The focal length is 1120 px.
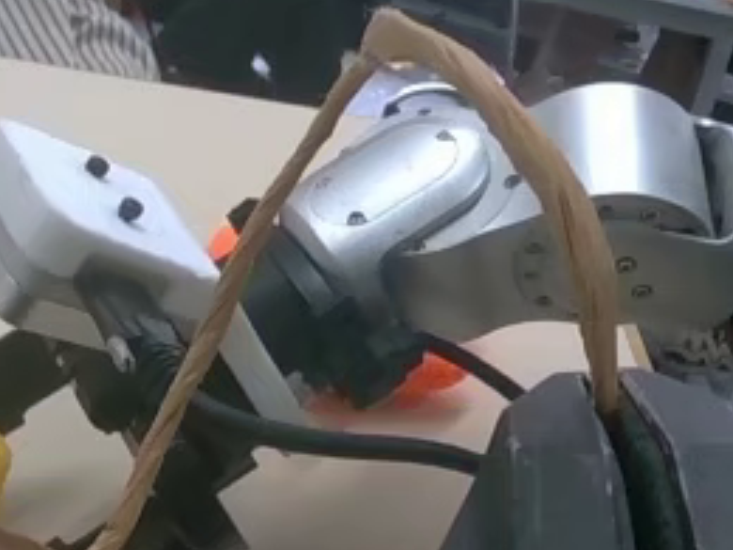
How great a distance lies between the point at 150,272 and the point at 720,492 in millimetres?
214

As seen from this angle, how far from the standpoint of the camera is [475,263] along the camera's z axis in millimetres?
317

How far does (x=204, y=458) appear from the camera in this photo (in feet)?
0.924

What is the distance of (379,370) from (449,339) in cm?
2.4

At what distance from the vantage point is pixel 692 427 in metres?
0.077

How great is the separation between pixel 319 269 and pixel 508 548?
0.824 ft

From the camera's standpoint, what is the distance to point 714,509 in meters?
0.068

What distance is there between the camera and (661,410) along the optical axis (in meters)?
0.081

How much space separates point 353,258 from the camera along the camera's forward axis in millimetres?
316

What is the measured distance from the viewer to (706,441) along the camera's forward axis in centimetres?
7.5

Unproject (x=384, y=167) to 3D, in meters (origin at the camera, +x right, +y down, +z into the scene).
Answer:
(0.006, -0.031, 0.329)

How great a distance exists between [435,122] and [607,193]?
2.52 inches

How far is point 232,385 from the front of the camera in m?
0.290

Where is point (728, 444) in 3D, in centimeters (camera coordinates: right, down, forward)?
(2.5, 1.2, 7.5)

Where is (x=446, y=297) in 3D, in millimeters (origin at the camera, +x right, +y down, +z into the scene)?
(23, 7, 325)

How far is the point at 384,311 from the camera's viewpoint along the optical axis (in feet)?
1.070

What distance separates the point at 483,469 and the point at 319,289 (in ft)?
0.771
